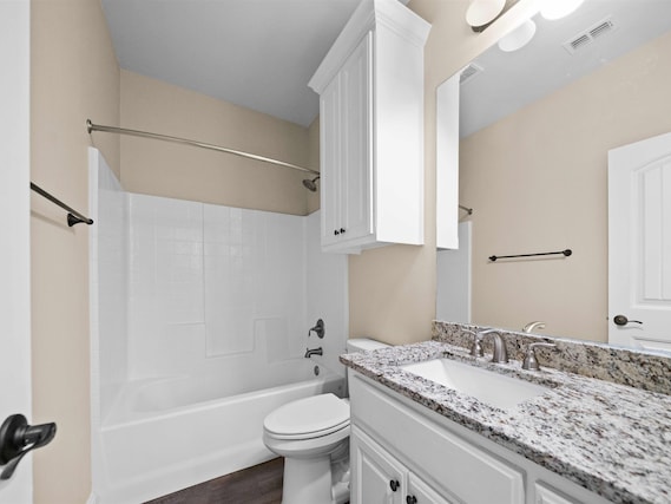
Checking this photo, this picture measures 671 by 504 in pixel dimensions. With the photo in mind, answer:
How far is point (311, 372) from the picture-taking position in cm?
264

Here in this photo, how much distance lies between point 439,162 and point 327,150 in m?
0.67

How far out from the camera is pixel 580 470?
0.45m

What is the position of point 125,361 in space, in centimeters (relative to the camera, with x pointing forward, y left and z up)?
(207, 145, -76)

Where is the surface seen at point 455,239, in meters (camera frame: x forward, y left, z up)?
(1.32, -0.56, 0.06)

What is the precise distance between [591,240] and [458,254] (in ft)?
1.64

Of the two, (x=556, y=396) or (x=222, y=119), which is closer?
(x=556, y=396)

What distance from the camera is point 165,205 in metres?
2.33

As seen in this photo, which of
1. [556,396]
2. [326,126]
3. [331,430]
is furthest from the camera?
[326,126]

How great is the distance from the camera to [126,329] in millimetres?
2130

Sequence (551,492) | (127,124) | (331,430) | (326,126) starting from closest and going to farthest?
(551,492), (331,430), (326,126), (127,124)

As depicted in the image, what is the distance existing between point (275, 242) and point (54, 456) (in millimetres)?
1948

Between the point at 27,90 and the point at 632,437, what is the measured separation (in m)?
1.36

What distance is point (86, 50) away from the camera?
4.71ft

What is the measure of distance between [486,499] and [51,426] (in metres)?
0.89

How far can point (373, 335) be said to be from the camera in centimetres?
186

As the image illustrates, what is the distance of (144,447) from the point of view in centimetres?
155

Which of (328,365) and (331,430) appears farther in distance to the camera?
(328,365)

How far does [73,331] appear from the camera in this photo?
1.23m

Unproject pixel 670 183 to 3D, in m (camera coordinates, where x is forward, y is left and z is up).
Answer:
(0.71, -0.87, 0.18)

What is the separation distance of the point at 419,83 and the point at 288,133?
173 cm

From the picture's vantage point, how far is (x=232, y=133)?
265 centimetres

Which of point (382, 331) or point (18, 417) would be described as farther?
point (382, 331)
